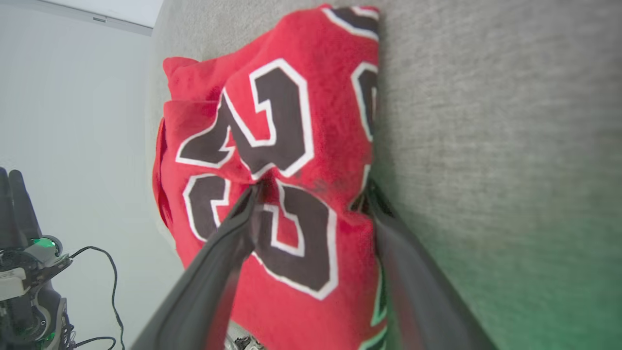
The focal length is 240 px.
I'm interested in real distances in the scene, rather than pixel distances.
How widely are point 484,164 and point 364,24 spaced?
0.06 m

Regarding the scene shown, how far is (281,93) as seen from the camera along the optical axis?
0.08m

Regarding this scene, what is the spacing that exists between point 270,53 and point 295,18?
0.01 meters

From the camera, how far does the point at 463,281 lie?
71 mm

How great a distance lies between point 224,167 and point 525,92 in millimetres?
108

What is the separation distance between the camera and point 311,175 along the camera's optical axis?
0.08 metres

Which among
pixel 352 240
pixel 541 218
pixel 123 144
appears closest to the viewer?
pixel 541 218

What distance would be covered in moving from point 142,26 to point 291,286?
1.06 meters

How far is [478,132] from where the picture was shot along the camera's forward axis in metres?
0.06

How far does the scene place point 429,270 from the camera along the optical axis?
0.206 feet

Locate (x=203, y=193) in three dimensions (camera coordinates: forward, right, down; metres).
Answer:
(0.117, -0.053, 0.011)

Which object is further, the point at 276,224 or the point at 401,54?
the point at 276,224

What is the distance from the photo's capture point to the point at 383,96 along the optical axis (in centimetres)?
8.0

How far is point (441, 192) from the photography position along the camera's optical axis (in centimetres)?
7.1

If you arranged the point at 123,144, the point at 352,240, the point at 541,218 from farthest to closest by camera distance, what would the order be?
the point at 123,144 → the point at 352,240 → the point at 541,218

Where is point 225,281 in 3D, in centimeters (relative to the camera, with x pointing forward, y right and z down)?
(6.7, -2.4, 3.1)

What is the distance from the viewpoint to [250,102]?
0.305 feet

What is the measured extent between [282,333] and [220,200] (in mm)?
68

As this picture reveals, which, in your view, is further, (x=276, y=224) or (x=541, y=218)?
(x=276, y=224)

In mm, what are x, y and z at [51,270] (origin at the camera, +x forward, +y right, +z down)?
(244, -286, 109)

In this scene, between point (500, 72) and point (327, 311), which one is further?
point (327, 311)

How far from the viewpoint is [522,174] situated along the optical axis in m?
0.06

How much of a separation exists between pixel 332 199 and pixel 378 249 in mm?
24
